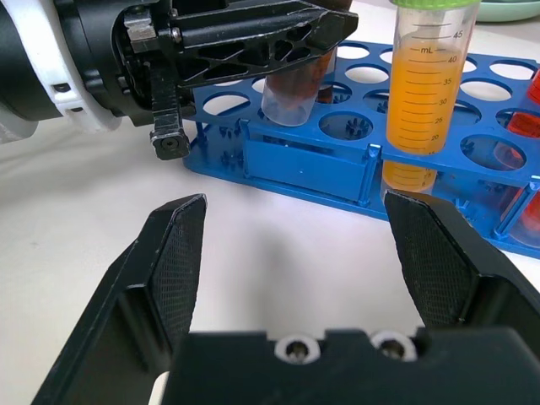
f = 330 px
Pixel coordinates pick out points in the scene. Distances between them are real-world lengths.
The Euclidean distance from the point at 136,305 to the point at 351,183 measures 5.7 inches.
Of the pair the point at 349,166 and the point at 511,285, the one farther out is the point at 349,166.
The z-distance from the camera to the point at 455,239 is 2.7 inches.
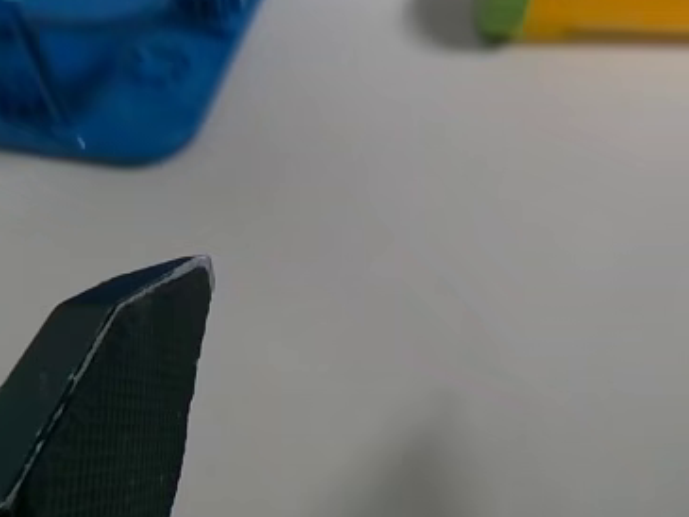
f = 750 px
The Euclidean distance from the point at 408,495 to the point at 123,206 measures 4.1 inches.
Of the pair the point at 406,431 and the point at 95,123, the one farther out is the point at 95,123.
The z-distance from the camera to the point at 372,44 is 9.0 inches.
